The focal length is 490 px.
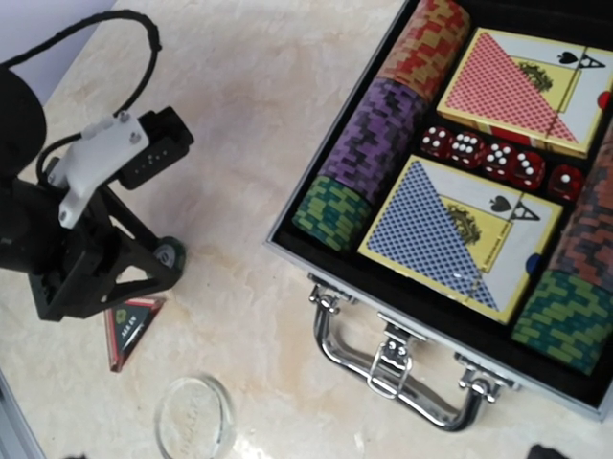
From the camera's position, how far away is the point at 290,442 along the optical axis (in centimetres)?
27.4

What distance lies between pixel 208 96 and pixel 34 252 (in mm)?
226

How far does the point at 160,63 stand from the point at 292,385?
377 millimetres

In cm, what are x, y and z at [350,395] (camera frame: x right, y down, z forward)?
(2.7, 9.4, 26.7)

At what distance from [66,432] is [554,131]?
420 millimetres

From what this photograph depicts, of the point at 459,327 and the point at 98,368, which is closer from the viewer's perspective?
the point at 459,327

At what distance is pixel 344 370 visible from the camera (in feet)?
0.870

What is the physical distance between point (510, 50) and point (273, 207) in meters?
0.187

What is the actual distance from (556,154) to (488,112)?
4.5 cm

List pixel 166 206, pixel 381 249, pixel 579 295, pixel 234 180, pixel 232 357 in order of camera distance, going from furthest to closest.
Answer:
pixel 166 206, pixel 234 180, pixel 232 357, pixel 381 249, pixel 579 295

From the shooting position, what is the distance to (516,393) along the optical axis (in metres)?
0.224

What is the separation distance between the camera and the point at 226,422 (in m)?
0.299

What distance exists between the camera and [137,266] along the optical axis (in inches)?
12.28

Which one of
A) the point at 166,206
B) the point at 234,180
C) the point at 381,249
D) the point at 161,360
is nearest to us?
the point at 381,249

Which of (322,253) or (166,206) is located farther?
(166,206)

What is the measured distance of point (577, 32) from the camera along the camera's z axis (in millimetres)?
242

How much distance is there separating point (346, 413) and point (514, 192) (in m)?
0.150

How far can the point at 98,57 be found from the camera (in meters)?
0.592

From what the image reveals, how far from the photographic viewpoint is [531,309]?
0.658ft

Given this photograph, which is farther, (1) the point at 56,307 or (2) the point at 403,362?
(1) the point at 56,307

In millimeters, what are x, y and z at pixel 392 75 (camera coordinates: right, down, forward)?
(53, -91, 279)

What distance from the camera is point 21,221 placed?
10.08 inches

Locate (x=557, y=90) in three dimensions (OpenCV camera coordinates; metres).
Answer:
(0.139, -0.076, 0.241)
